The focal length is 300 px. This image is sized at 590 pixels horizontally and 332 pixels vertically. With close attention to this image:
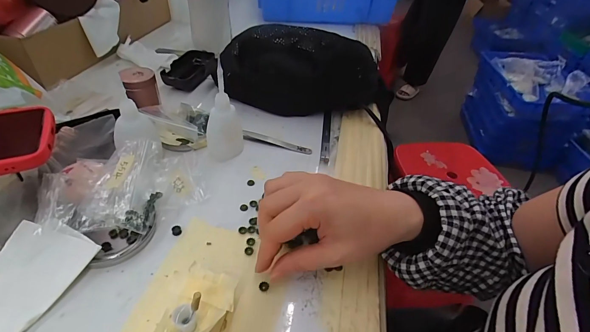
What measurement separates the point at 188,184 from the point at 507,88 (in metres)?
1.784

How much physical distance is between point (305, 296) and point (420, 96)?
90.06 inches

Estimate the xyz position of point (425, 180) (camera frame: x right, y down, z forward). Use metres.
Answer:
(0.123, 0.013, 0.288)

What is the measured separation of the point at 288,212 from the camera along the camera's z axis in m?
0.240

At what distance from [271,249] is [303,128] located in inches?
9.01

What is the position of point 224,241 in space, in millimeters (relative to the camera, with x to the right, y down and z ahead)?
(-67, 72, 290)

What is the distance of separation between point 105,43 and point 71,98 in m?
0.126

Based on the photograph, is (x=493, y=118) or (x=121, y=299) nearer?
(x=121, y=299)

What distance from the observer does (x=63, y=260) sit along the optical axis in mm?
250

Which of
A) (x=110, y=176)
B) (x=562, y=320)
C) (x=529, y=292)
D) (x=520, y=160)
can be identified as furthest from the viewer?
(x=520, y=160)

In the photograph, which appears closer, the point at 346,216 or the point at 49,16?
the point at 346,216

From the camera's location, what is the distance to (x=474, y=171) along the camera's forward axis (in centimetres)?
88.0

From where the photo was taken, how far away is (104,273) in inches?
10.10

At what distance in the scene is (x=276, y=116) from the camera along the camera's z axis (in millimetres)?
456

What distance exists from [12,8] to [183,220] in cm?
40.4

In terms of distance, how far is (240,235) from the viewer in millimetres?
296

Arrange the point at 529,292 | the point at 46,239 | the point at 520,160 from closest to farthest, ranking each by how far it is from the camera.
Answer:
1. the point at 529,292
2. the point at 46,239
3. the point at 520,160

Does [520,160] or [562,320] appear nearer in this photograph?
[562,320]

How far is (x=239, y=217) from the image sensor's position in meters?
0.313

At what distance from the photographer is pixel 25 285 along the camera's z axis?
23.5cm

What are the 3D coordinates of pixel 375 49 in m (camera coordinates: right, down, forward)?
(0.183, -0.264, 0.690)

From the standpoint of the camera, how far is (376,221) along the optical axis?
23.8 cm

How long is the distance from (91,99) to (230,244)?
324 mm
